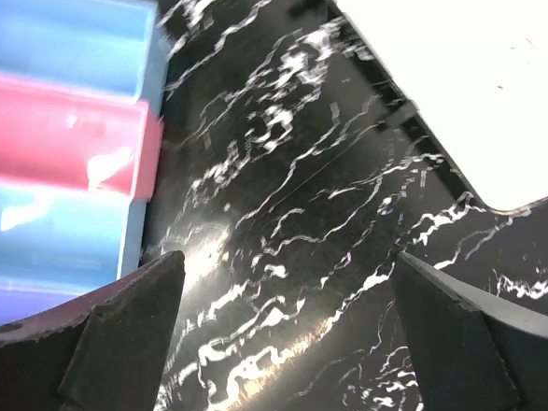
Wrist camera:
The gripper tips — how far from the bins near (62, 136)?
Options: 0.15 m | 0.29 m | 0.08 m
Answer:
0.29 m
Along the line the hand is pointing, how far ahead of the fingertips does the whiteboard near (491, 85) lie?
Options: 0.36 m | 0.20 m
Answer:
0.20 m
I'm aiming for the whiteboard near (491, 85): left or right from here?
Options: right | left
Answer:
right
